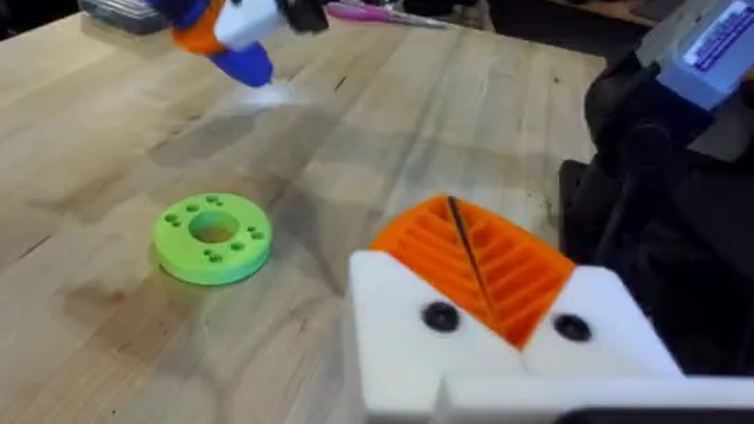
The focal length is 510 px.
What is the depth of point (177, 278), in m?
0.37
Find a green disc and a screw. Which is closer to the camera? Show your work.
Green disc: pixel (212, 230), depth ≈ 40.6 cm
Screw: pixel (440, 316), depth ≈ 11.5 cm
Compare the depths: 11.5 < 40.6
Closer to the camera: screw
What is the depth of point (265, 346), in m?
0.33
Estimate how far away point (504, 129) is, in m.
0.60
